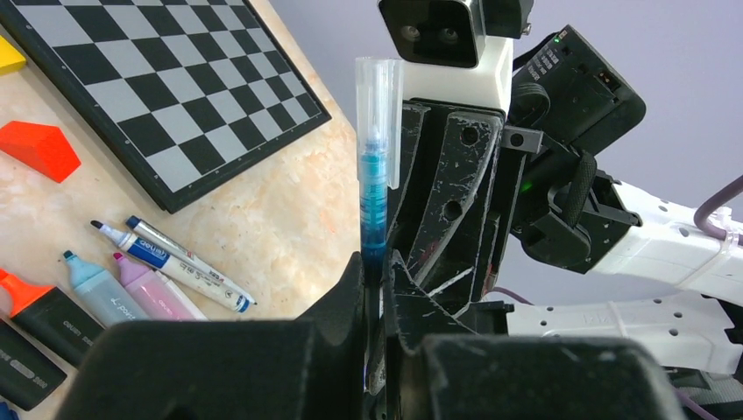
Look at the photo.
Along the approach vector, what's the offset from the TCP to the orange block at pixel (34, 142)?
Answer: 12.2 centimeters
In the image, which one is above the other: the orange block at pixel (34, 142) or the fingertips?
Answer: the orange block at pixel (34, 142)
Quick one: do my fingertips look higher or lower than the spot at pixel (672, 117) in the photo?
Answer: lower
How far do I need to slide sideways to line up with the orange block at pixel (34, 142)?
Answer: 23.9 centimeters left
